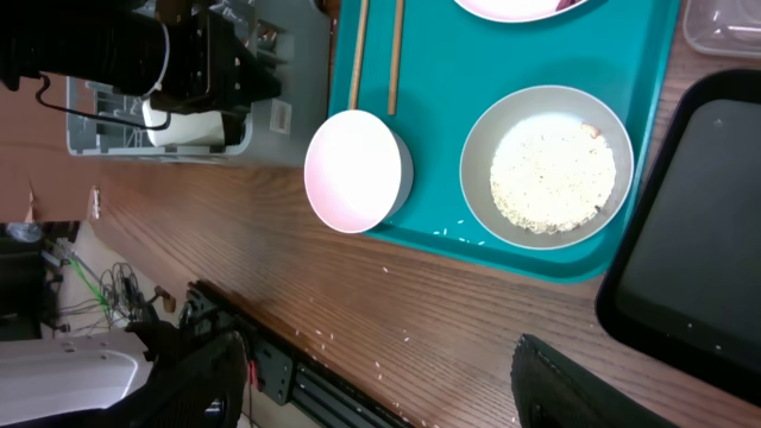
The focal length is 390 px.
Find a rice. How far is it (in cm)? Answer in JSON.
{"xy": [553, 167], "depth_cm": 30.8}
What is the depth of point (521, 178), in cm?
32.4
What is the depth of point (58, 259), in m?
2.939
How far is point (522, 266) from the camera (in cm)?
32.4
